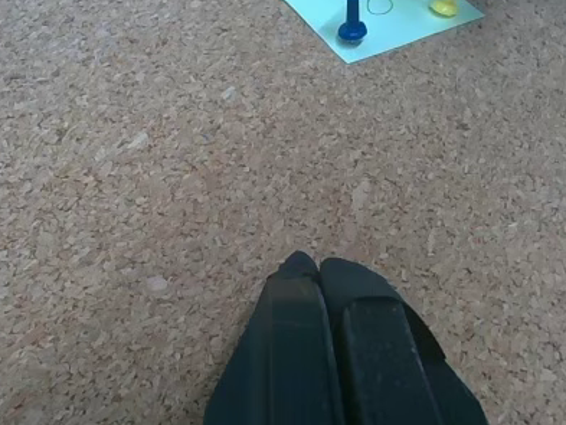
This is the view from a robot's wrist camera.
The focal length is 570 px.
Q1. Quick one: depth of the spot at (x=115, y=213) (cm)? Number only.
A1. 11.1

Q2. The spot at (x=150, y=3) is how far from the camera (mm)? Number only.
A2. 153

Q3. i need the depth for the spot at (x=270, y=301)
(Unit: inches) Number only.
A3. 3.3

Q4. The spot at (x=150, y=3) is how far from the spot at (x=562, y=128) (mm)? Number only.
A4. 111

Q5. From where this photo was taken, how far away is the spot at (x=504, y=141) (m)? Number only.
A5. 0.135

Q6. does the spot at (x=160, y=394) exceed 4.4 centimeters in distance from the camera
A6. yes

